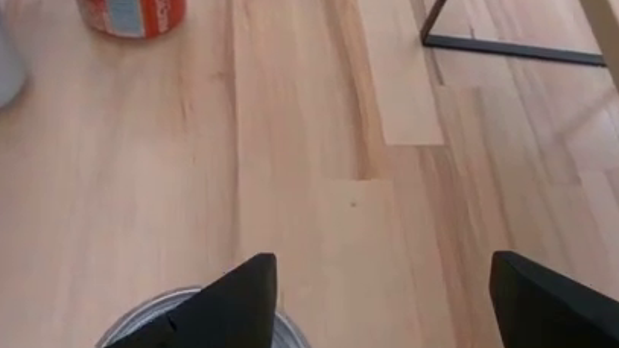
Operator: What distance is the surface at (318, 313) from the camera at, in inches? A rough figure will do.
Robot: 10 inches.
Operator: Between the surface at (134, 26) and the surface at (40, 222), what's closest to the camera?
Robot: The surface at (40, 222).
Operator: depth of the surface at (161, 2)
Use inches. A rough figure will do.
Robot: 12 inches.
